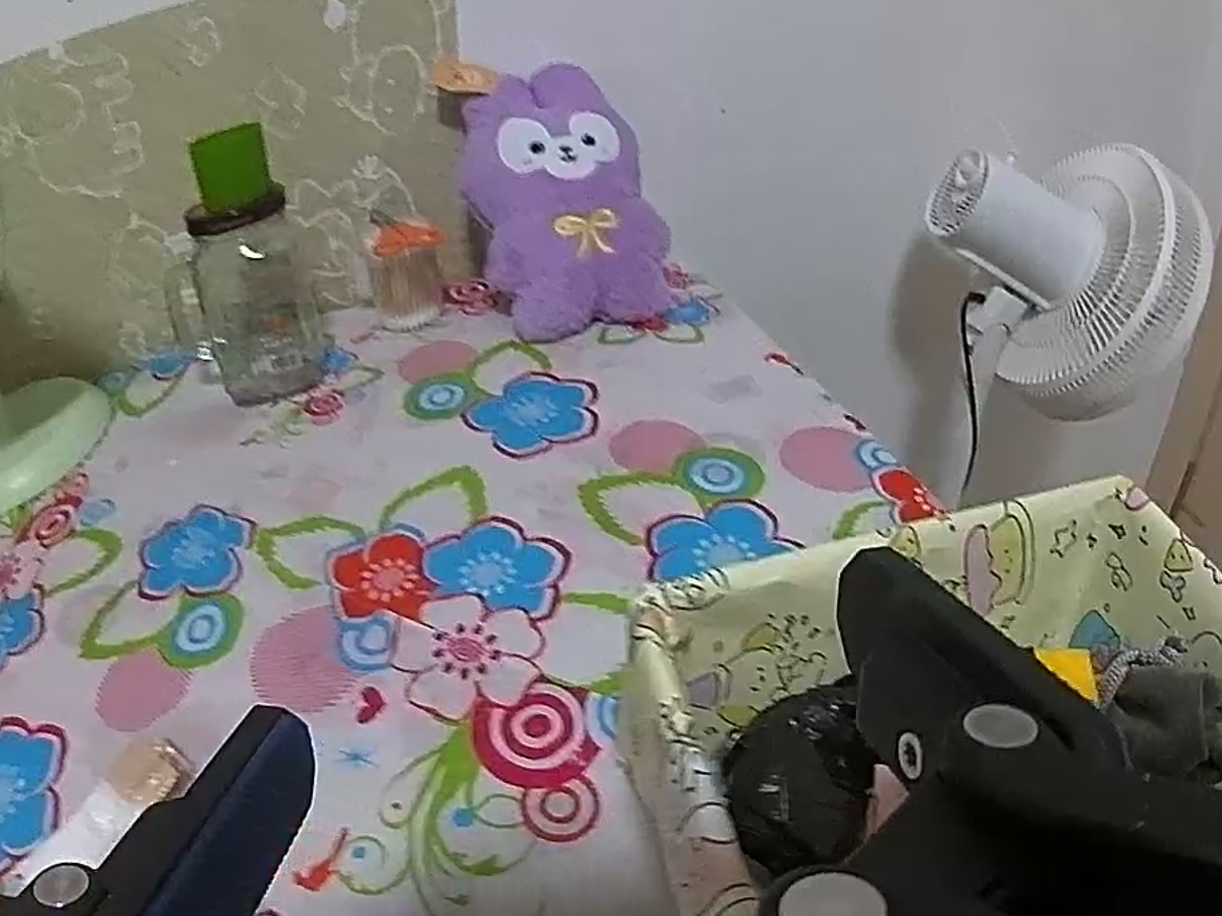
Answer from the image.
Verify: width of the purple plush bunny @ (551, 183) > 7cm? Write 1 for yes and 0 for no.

1

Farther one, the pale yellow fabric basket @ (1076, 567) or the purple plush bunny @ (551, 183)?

The purple plush bunny sits farther back.

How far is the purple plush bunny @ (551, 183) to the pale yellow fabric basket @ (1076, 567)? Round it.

It's about 43cm.

